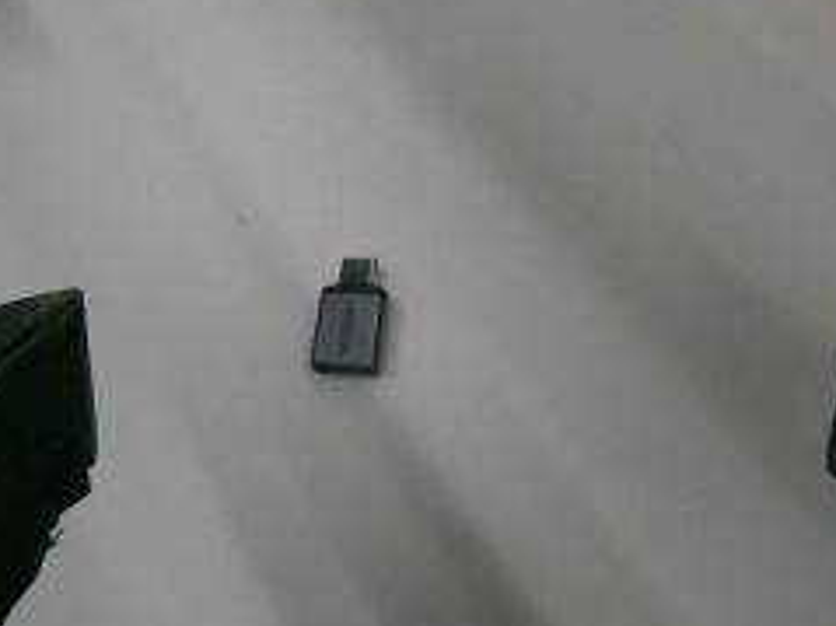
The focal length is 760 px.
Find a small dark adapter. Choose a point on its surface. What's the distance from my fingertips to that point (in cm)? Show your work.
Where the fingertips would meet: at (443, 302), depth ≈ 11.2 cm
Small dark adapter: at (355, 302), depth ≈ 16.4 cm
Ahead = object depth − fingertip depth = 16.4 − 11.2 = 5.2 cm
Right of the fingertips ≈ -1.5 cm
Down from the fingertips ≈ 0.3 cm
Distance = √(ahead² + right² + down²) = √(5.2² + (-1.5)² + 0.3²) = 5.4 cm
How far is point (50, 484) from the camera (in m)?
0.076
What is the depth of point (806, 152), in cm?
17.9
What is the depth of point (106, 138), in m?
0.205
